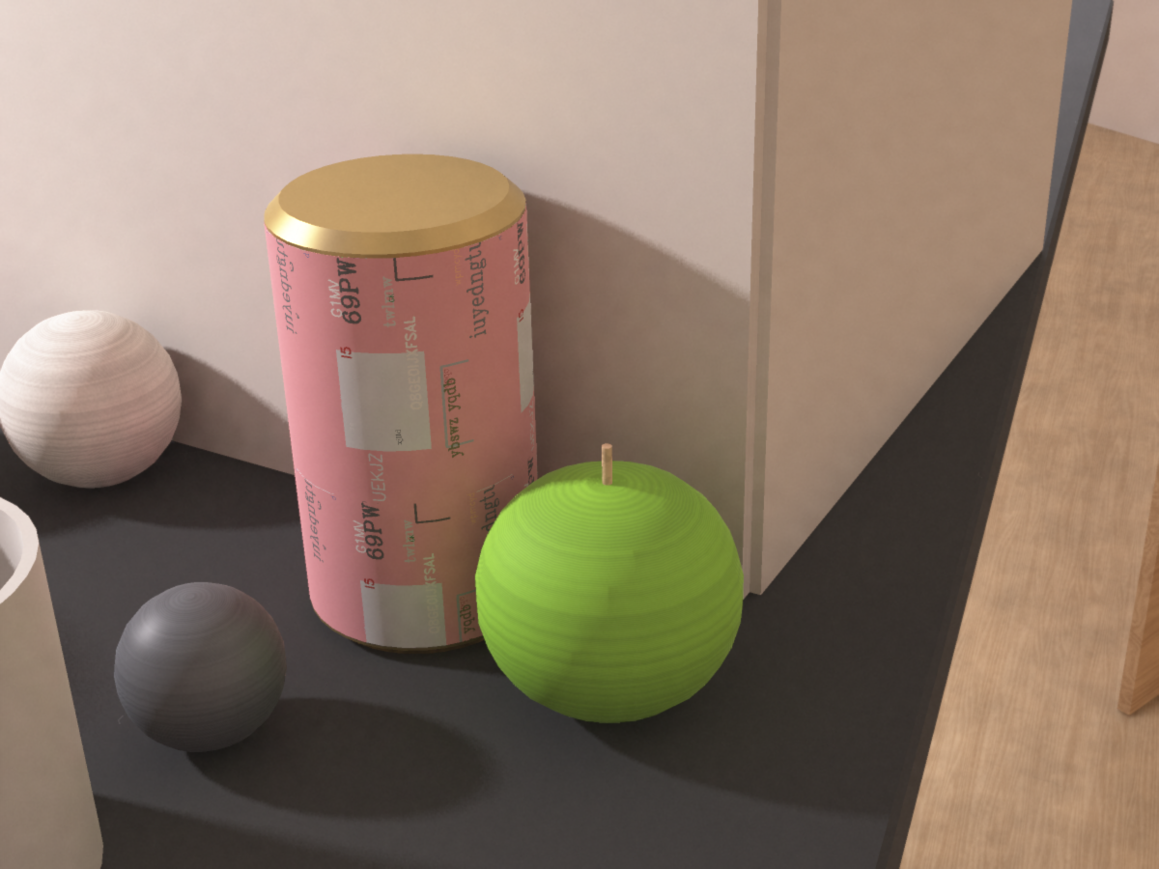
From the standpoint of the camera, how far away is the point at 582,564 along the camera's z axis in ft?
1.240

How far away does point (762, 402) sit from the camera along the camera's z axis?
1.417 ft

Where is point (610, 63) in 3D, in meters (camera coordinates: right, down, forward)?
(0.008, -0.093, 0.404)

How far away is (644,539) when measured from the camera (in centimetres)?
38.1

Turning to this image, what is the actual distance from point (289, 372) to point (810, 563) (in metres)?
0.164

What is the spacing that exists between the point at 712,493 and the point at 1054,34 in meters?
0.284

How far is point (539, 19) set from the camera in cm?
40.9

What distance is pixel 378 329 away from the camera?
390 mm

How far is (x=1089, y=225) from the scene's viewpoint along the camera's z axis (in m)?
2.755

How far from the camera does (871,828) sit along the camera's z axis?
0.375 metres

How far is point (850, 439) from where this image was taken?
503mm

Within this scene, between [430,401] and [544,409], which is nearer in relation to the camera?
[430,401]

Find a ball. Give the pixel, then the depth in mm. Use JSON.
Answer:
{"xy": [89, 399], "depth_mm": 491}

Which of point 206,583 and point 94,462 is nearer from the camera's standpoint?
point 206,583

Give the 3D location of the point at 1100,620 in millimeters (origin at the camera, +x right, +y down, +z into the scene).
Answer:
(558, 199, 1733)

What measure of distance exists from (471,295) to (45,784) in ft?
0.483

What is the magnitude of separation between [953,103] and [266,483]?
0.254 m

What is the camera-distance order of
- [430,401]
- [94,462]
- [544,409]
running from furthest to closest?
[94,462], [544,409], [430,401]
